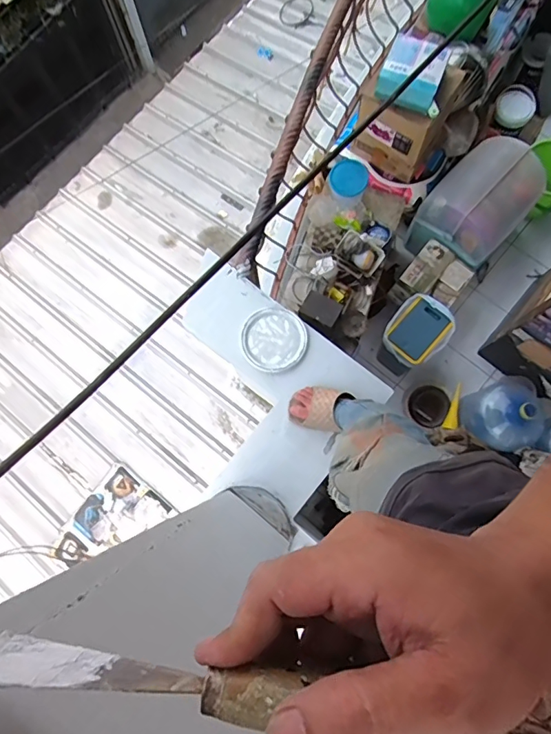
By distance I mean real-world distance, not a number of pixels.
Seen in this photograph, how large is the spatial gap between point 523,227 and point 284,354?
1569 millimetres

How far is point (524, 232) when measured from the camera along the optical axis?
219.9cm

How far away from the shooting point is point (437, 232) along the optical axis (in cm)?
204.2

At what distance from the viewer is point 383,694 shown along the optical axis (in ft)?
0.472

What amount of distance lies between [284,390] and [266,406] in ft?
3.033

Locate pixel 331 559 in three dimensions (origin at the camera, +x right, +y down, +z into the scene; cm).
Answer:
(2.0, 6.7, 16.6)

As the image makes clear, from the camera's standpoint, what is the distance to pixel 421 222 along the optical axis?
2049mm

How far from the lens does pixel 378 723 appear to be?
0.458 feet

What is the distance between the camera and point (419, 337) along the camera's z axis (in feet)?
5.862

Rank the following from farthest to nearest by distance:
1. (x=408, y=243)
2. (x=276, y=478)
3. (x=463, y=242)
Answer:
(x=408, y=243)
(x=463, y=242)
(x=276, y=478)

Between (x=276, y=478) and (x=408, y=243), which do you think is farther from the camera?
(x=408, y=243)

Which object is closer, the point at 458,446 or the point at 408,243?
the point at 458,446

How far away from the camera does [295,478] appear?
120.5 cm

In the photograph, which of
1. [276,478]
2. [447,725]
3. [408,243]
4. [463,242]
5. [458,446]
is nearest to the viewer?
[447,725]

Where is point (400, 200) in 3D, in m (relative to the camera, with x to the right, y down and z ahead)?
(0.518, -0.692, 1.977)

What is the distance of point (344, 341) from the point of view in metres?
1.745

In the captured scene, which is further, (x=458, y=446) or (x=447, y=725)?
(x=458, y=446)

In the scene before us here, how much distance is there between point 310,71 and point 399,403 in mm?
1206

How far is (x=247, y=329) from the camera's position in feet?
4.203

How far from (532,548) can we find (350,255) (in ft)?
5.448

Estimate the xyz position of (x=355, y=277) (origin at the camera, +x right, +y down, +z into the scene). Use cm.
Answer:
(29.7, -33.0, 176.8)

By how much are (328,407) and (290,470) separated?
0.637ft

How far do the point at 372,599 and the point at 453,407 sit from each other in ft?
6.121
